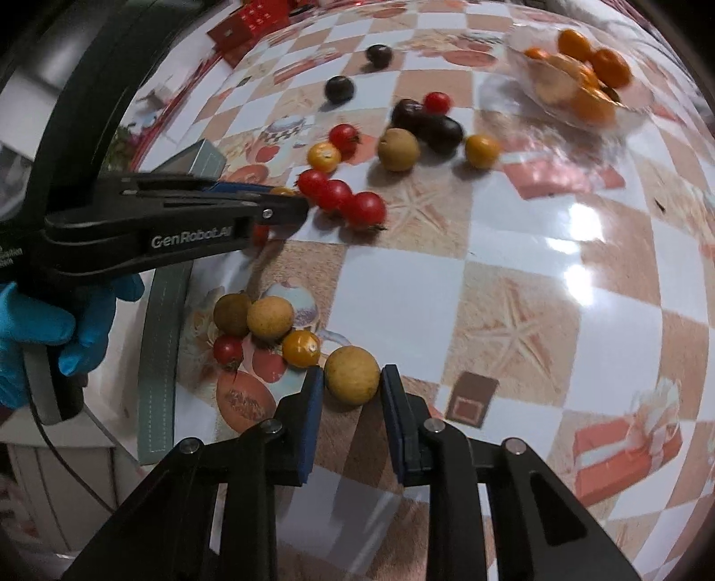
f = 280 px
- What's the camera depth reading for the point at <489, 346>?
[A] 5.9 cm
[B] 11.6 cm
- B
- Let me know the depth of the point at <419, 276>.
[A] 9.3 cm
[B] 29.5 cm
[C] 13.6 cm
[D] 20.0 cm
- C
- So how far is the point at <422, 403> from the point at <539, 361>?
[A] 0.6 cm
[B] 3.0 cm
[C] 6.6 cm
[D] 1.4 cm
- C
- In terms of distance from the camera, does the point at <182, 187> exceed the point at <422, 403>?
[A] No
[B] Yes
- B
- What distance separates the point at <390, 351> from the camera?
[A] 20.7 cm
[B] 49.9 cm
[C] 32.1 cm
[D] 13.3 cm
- D
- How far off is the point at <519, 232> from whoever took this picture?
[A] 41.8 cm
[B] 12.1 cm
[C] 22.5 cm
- B
